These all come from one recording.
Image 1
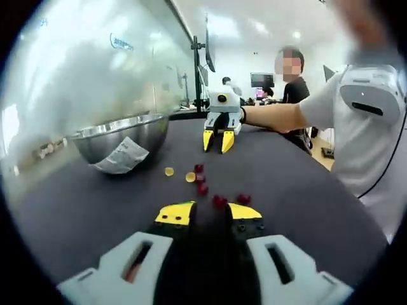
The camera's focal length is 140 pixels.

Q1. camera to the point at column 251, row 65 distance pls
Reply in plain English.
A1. Looks like 322.1 centimeters.

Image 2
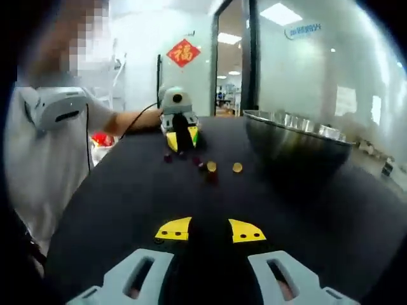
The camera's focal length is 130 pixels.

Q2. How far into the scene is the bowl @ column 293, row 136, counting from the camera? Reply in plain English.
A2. 12.2 centimeters or so.

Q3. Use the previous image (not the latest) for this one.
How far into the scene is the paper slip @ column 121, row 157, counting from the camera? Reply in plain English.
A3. Roughly 15.9 centimeters from the viewpoint.

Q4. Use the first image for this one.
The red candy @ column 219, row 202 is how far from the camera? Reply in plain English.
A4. It's roughly 14.0 centimeters from the lens.

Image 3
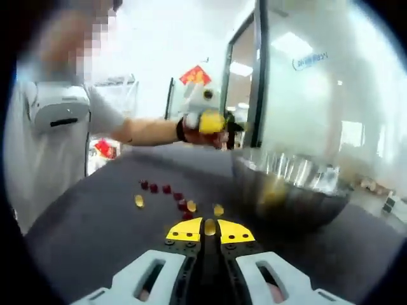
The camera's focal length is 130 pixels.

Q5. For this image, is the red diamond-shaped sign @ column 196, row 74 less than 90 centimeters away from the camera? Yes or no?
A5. no

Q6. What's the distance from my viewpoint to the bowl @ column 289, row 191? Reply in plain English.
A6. It's roughly 9.8 centimeters from the lens.

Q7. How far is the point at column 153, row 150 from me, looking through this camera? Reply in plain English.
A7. Its depth is about 49.7 centimeters.

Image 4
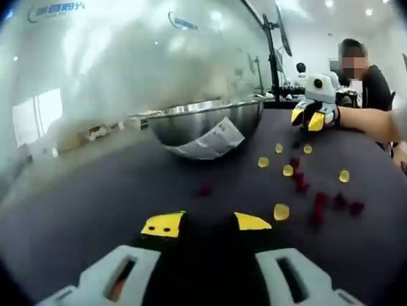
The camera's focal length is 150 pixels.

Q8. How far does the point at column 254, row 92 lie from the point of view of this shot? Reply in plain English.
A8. Maybe 191.0 centimeters.

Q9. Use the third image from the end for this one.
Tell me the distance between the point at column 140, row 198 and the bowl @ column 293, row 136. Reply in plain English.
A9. Looks like 18.9 centimeters.

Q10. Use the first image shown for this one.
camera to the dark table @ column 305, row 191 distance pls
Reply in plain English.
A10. About 14.6 centimeters.

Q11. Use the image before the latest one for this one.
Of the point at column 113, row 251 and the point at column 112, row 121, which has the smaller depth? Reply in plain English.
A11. The point at column 113, row 251 is nearer the lens.

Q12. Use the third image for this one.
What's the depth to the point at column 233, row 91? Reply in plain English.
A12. Looks like 165.9 centimeters.

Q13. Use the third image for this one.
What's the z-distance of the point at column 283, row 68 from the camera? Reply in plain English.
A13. The camera is 58.6 centimeters from the point at column 283, row 68.

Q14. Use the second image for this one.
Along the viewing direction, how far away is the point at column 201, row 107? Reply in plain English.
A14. The camera is 178.7 centimeters from the point at column 201, row 107.

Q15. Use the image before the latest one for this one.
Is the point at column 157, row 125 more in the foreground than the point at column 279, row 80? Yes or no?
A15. yes

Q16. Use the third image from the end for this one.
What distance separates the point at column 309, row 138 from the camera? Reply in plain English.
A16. Around 11.0 centimeters.

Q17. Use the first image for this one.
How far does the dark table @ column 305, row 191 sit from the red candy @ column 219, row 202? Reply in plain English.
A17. Straight line: 12.6 centimeters.

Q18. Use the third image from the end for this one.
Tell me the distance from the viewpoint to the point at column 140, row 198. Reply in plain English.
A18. Its depth is about 14.4 centimeters.

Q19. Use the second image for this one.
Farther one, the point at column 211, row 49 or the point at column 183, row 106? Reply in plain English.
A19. The point at column 211, row 49 is more distant.

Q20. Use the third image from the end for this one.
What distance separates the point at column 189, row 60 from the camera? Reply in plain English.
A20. About 148.3 centimeters from the camera.

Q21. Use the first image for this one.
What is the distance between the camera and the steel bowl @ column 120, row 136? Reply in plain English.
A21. Depth: 14.4 centimeters.

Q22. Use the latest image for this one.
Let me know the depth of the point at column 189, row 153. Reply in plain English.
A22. Somewhere near 20.9 centimeters.

